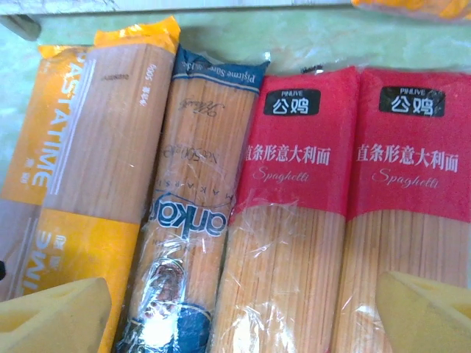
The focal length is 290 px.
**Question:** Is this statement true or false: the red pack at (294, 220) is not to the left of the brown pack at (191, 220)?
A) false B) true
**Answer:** B)

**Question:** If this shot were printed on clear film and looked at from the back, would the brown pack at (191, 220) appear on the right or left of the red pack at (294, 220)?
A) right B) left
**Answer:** A)

